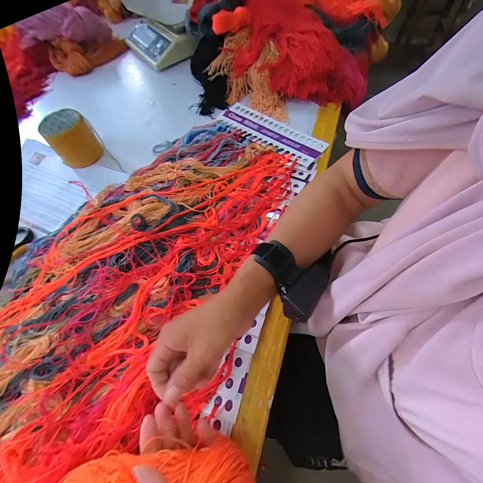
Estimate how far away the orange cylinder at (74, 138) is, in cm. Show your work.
Endpoints: (50, 112), (94, 164)
Actual span: about 14.0 cm
Span in the image = sqrt((94 - 50)^2 + (164 - 112)^2) = 68 px
Focal length: about 250 px
Depth = focal length * actual span / span in the image = 250 * 14.0 / 68 = 51.5 cm
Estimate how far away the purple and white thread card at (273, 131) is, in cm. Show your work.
Endpoints: (223, 112), (320, 156)
Actual span: about 22.4 cm
Span in the image = sqrt((320 - 223)^2 + (156 - 112)^2) = 107 px
Depth = focal length * actual span / span in the image = 250 * 22.4 / 107 = 52.3 cm
